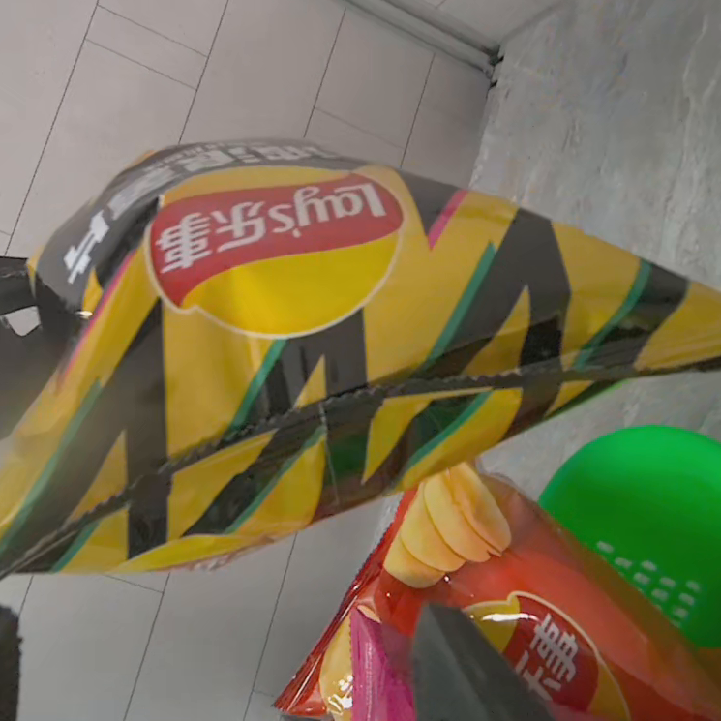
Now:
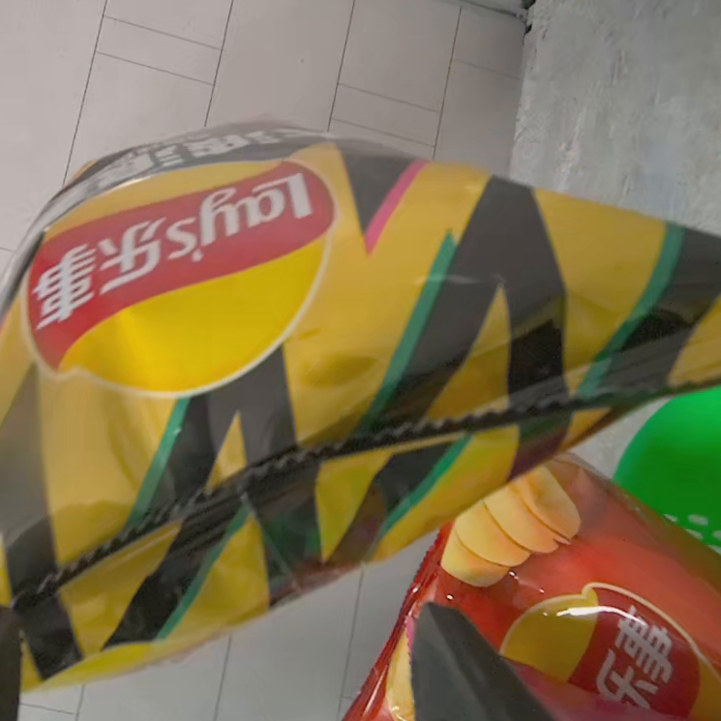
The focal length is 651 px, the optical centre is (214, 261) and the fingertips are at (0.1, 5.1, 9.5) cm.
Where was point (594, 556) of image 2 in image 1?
[519, 569]
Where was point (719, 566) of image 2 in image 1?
[620, 586]
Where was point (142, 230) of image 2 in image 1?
[248, 208]
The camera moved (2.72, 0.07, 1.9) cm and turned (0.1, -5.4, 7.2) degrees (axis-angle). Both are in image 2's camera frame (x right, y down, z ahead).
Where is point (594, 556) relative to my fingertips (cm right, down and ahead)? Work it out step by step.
Match in image 1: (519, 569)
Lens distortion: small, but non-square pixels can throw off triangulation
Estimated depth ≈ 23.9 cm
Right of the camera ≈ 14.0 cm
Down from the camera ≈ 10.1 cm
Offset = (right, down, depth) − fingertips = (14.0, 10.1, 23.9) − (0.1, 5.1, 9.5) = (13.9, 5.0, 14.4) cm
Between the fingers? no
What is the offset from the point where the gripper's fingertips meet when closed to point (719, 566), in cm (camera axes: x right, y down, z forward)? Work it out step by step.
Match in image 1: (620, 586)
Lens distortion: small, but non-square pixels can throw off triangulation
Estimated depth ≈ 23.2 cm
Right of the camera ≈ 18.1 cm
Down from the camera ≈ 10.1 cm
Offset = (right, down, depth) − fingertips = (18.1, 10.1, 23.2) − (0.1, 5.1, 9.5) = (18.0, 5.0, 13.7) cm
Between the fingers? no
